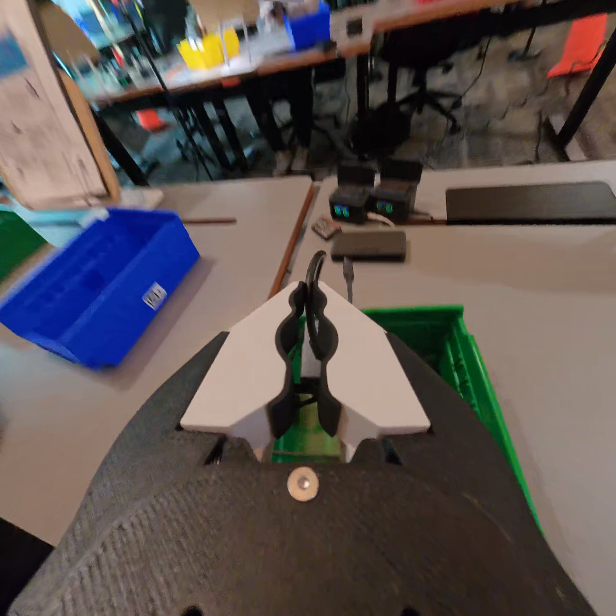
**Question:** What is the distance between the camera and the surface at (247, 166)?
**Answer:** Around 229.1 centimetres.

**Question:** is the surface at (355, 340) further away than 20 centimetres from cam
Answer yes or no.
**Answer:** no

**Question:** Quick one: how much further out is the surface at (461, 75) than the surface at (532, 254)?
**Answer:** Around 199.2 centimetres deeper.

